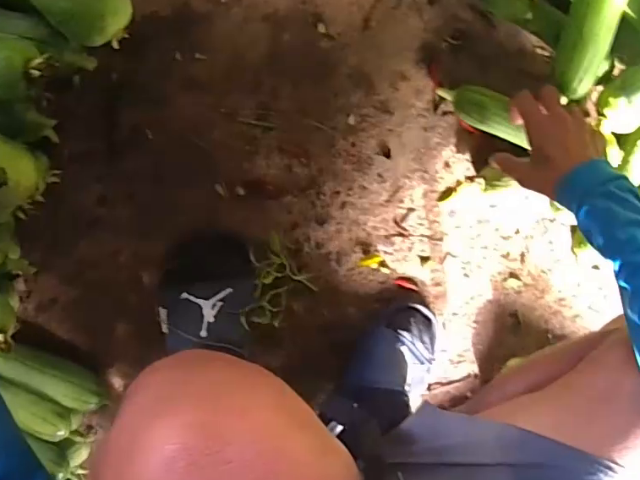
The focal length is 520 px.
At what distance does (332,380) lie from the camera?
0.689m

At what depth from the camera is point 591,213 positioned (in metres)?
0.409

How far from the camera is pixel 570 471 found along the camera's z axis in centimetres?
38.5

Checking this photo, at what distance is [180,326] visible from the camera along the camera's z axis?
0.565 meters

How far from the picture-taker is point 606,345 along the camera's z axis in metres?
0.430

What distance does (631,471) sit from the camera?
1.213 feet

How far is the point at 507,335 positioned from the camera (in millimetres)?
739

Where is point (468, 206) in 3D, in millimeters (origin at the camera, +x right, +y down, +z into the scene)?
(185, -43, 632)

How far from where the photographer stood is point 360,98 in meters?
0.570

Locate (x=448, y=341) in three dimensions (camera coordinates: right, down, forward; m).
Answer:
(0.185, 0.144, 0.718)

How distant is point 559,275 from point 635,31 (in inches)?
14.62

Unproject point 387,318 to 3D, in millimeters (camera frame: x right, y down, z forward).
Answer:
(86, 98, 646)

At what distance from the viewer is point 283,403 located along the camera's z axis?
0.192m
